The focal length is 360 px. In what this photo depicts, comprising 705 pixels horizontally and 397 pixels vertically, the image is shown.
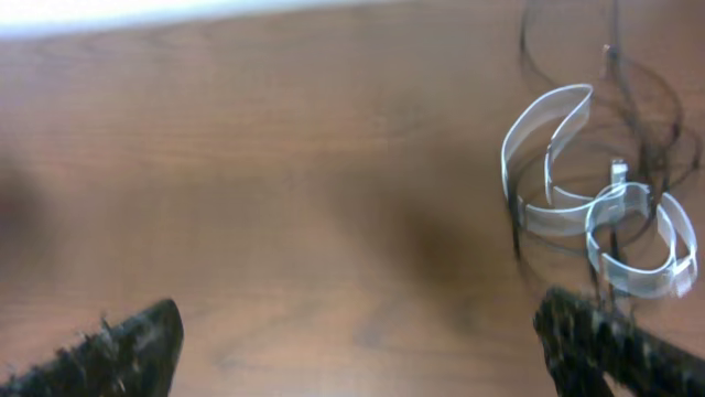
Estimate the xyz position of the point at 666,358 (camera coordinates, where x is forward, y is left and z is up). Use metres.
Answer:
(0.061, -0.054, -0.028)

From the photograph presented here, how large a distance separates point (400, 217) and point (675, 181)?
0.303 metres

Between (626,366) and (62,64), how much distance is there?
74.4cm

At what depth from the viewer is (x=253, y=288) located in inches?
14.66

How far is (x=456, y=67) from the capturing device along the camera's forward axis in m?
0.489

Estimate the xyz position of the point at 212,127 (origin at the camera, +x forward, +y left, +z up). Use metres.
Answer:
(0.475, 0.183, 0.093)

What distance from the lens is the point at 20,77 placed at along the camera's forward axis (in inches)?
21.75

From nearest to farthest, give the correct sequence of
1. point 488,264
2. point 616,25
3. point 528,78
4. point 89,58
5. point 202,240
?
1. point 488,264
2. point 202,240
3. point 528,78
4. point 616,25
5. point 89,58

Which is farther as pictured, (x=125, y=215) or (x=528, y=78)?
(x=528, y=78)

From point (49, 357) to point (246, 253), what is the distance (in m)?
0.218

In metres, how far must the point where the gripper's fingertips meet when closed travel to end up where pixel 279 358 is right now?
0.280

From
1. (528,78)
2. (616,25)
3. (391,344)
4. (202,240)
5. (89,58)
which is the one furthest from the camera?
(89,58)

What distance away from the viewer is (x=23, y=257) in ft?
1.348

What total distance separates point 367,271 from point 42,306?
1.157 feet

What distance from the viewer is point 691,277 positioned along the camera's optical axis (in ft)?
1.119

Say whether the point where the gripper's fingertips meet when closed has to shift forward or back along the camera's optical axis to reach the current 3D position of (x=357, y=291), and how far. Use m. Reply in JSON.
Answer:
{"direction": "forward", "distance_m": 0.267}

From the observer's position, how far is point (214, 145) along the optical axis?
0.461 m

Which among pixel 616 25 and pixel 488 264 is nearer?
pixel 488 264

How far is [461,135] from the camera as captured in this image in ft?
1.437

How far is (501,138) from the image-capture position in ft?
1.412

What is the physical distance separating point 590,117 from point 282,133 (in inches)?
15.09

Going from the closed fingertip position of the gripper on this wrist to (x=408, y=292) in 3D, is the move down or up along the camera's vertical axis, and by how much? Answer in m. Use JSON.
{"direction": "down", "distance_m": 0.061}

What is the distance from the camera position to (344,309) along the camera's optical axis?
355mm

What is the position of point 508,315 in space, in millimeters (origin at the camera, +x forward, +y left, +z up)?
(339, -152, -113)

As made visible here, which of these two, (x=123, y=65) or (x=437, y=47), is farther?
(x=123, y=65)

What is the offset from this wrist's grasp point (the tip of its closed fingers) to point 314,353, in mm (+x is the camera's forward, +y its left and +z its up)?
(244, 33, -114)

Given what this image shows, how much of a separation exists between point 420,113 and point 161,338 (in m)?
0.421
